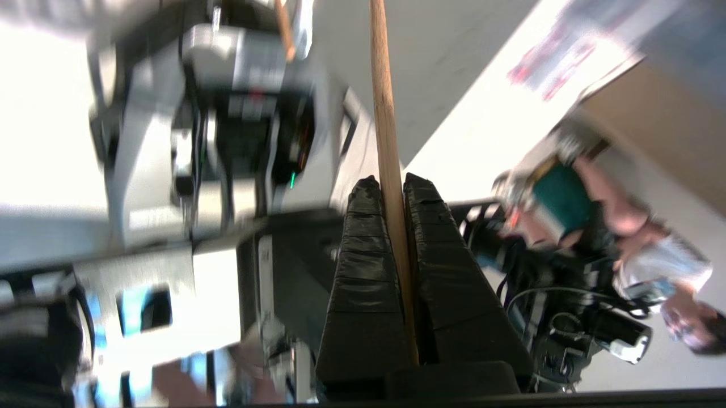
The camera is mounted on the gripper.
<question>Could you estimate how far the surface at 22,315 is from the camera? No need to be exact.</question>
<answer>14in</answer>
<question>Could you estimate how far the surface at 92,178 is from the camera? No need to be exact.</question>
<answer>40in</answer>
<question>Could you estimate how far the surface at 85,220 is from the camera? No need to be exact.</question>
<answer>44in</answer>
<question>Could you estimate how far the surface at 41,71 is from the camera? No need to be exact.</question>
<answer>31in</answer>
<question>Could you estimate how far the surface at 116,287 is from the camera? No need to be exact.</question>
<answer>16in</answer>
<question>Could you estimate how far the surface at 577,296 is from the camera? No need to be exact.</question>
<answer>22in</answer>
